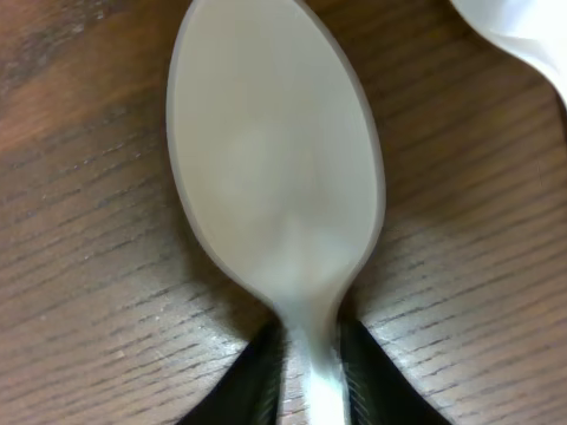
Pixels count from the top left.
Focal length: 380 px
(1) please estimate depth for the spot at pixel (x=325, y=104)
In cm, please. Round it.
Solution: Somewhere near 8cm.
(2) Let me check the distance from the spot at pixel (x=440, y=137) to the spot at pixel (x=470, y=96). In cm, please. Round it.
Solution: Around 1cm.
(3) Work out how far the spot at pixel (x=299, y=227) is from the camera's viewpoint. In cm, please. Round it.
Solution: I'd estimate 8cm.
